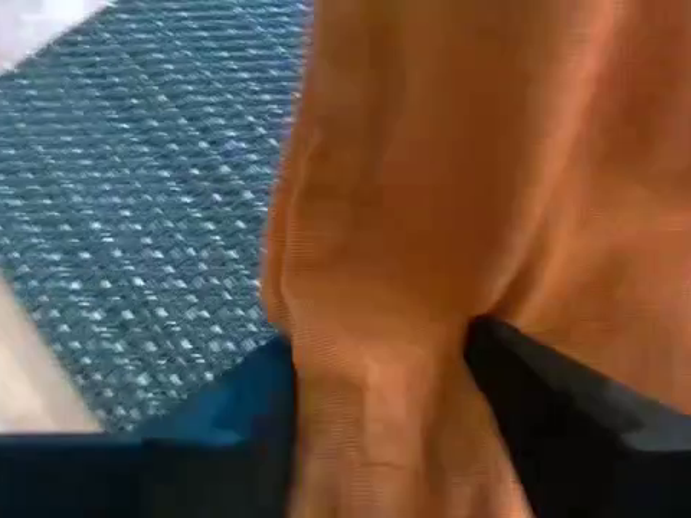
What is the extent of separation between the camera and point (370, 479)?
0.304 feet

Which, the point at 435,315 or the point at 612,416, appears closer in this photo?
the point at 612,416

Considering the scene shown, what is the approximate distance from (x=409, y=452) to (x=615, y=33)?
109 mm

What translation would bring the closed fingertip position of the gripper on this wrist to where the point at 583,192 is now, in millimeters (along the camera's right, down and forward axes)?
(45, -36, 5)

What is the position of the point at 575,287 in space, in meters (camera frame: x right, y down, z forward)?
(0.057, 0.007, 0.114)

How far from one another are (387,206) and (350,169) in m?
0.011

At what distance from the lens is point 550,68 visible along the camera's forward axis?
0.311 ft

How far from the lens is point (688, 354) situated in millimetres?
109

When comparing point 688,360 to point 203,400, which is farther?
point 688,360

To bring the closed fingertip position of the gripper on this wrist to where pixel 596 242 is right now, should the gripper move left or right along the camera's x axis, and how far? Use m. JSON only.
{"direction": "right", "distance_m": 0.049}

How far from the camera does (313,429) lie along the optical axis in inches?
3.58

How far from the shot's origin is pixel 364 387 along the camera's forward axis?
94 millimetres

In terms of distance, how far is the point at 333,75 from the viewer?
0.316 feet

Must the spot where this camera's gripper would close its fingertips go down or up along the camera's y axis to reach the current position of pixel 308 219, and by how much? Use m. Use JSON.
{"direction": "up", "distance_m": 0.028}

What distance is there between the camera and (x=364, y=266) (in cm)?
10.3

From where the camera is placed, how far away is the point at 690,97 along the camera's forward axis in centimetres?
11.7

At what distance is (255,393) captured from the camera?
0.225ft

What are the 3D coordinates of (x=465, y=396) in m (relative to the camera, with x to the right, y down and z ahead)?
(0.026, 0.030, 0.102)

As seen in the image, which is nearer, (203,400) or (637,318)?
(203,400)

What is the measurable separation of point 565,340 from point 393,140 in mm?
64

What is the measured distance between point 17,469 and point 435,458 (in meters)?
0.081

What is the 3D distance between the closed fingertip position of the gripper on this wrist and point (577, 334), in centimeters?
4.3

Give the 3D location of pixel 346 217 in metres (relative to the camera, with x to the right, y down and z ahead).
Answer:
(0.000, -0.009, 0.102)

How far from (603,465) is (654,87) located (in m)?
0.100

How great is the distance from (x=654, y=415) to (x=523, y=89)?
0.216ft
